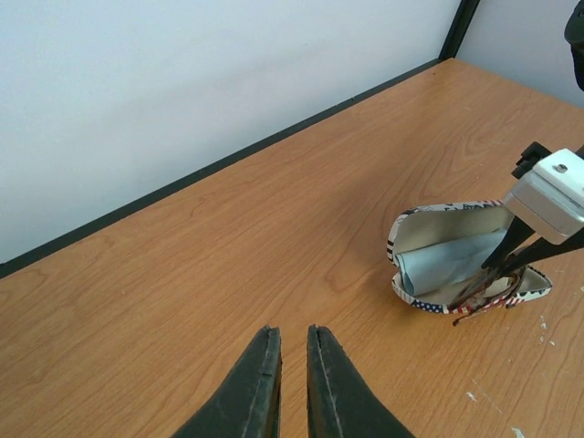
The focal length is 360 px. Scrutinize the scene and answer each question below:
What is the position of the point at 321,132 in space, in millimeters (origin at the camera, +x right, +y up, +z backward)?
(48, 127, -520)

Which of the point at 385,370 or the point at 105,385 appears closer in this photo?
the point at 105,385

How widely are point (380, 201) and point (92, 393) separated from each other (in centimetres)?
34.0

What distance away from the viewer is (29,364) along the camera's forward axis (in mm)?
260

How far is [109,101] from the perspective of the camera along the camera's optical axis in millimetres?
326

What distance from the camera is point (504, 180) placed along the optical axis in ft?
1.603

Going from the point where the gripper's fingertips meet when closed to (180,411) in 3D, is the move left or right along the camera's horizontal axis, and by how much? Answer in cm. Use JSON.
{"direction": "left", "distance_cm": 7.8}

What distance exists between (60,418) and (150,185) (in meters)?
0.252

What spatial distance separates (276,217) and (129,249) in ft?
0.499

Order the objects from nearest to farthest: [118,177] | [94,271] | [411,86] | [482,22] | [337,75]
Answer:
[94,271]
[118,177]
[337,75]
[411,86]
[482,22]

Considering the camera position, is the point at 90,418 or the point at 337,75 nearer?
the point at 90,418

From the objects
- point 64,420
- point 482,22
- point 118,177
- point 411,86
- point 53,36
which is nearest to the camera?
point 64,420

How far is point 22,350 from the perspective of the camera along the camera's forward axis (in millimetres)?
266

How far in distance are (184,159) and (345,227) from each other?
212 mm

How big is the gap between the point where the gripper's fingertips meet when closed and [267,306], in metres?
0.225

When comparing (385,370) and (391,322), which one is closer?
(385,370)

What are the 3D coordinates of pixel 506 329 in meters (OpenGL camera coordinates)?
(0.200, -0.101, -0.323)

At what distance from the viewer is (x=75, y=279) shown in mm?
312

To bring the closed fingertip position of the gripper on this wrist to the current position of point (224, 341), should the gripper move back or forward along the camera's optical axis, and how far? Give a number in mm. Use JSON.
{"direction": "forward", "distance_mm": 193}

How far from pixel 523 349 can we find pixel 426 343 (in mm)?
89

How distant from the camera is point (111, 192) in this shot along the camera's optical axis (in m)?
0.385

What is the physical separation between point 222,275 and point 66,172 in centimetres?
17.7

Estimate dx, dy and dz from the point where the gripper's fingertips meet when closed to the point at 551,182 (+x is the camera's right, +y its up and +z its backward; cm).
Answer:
(15.2, 5.7, -11.1)

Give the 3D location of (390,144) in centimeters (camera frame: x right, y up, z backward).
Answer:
(14.7, 11.0, -51.9)

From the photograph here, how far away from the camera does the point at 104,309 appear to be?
0.296 m

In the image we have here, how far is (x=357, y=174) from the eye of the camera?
0.461 meters

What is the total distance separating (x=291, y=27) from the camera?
0.443 metres
